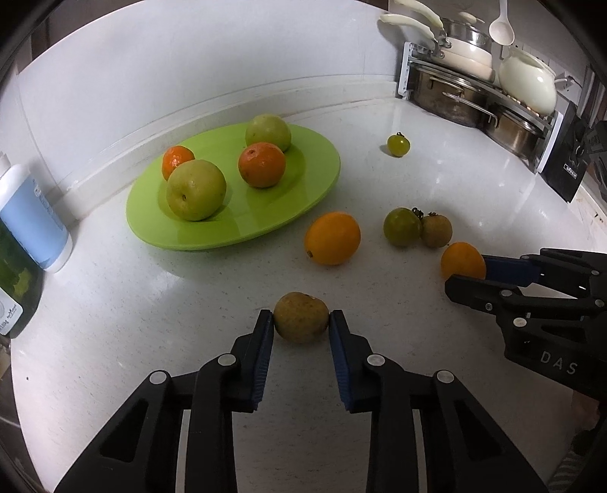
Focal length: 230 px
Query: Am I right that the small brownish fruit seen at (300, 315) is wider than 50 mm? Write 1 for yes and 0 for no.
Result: 0
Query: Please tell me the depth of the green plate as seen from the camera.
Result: 171 mm
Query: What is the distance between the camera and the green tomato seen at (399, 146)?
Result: 234 mm
